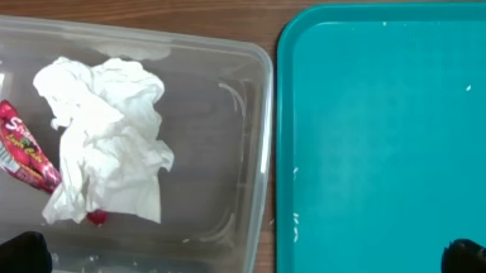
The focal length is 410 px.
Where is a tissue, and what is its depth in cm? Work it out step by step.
Position in the image: (101, 96)
Opposite edges: (99, 66), (110, 212)
Span in the image = sqrt((110 - 99)**2 + (212 - 66)**2) = 146 px
True span ~ 12.7 cm
Distance from the camera = focal length * true span / span in the image = 410 * 12.7 / 146 = 35.7 cm
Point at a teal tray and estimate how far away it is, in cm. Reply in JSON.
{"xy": [451, 142], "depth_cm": 38.0}
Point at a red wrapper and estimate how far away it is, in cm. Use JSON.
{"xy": [12, 153], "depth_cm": 35.3}
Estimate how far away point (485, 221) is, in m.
0.372
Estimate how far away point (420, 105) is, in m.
0.384
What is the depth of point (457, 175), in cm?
37.7
